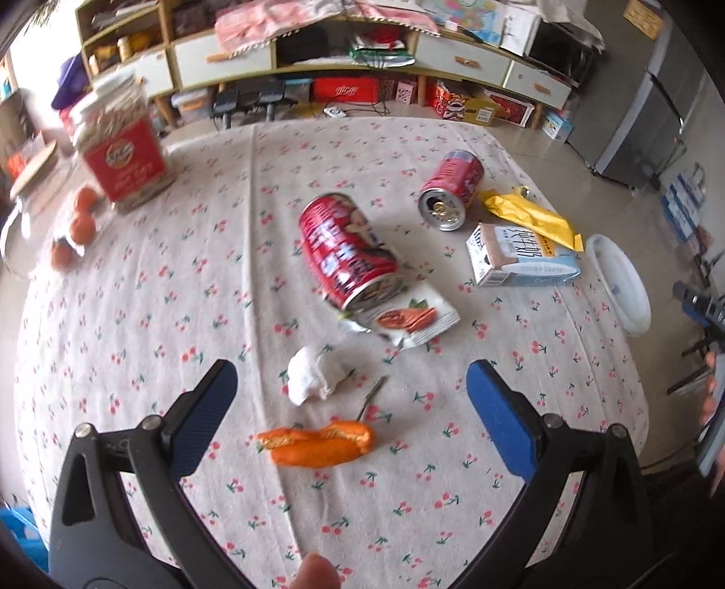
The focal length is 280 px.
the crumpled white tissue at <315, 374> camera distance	17cm
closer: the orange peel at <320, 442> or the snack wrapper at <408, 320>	The orange peel
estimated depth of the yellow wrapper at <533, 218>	23cm
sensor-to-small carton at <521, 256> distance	21cm
